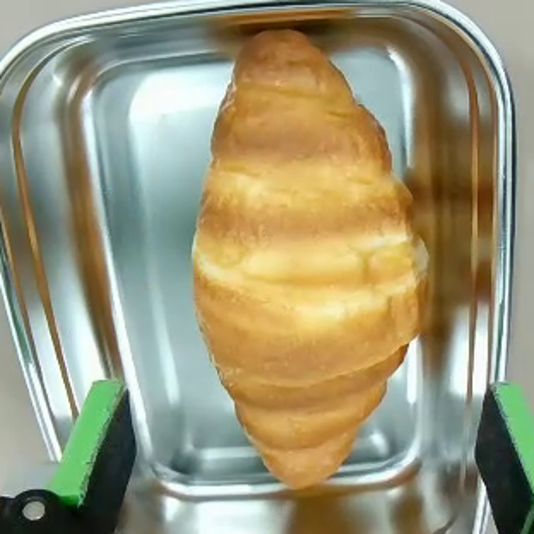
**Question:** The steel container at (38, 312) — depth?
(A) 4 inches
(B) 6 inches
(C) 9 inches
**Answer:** (B)

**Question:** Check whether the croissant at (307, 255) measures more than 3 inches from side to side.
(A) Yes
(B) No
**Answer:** (B)

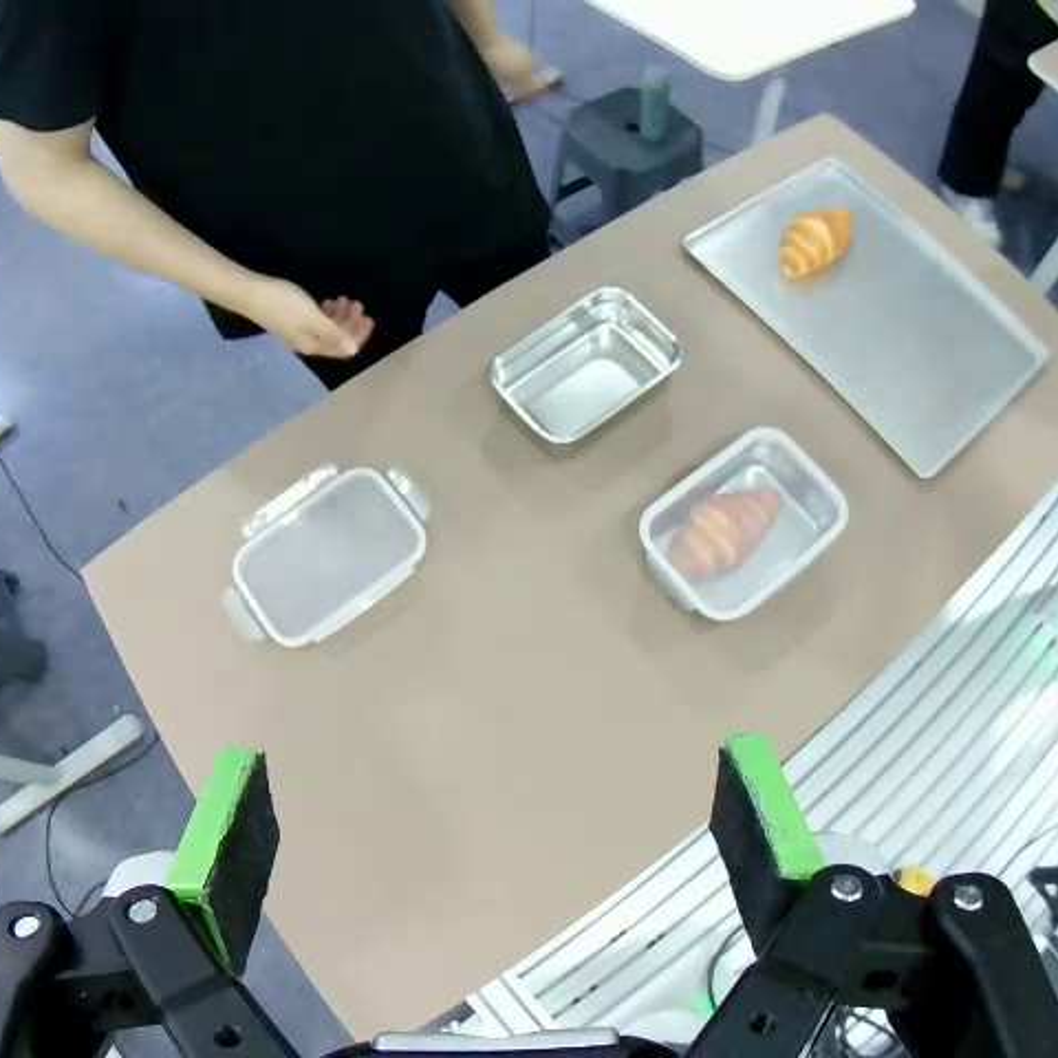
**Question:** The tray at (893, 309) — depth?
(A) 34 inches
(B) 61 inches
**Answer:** (A)

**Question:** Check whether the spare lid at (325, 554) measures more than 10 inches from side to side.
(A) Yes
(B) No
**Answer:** (B)

